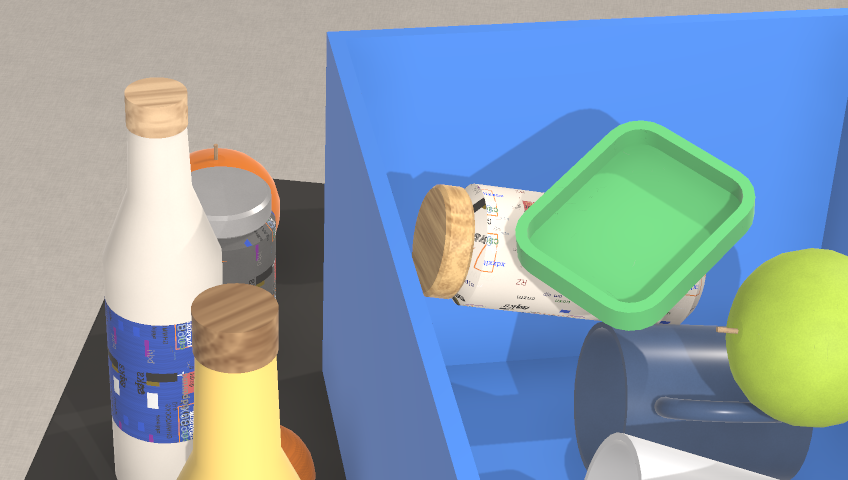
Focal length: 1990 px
**Question:** Tell which is farther away: the surface at (817, 227) or the tray near (635, 224).
**Answer:** The surface at (817, 227)

**Question:** From this vantage point, how far off is the bottle near (155, 286)?
**Answer:** 979 mm

**Question:** What's the z-distance of the surface at (514, 404) from the camera?
**Answer:** 1132 mm

**Question:** For this image, determine the depth of the surface at (282, 269).
**Answer:** 1243 mm

**Question:** What's the depth to the mug near (677, 399)?
**Answer:** 957 mm

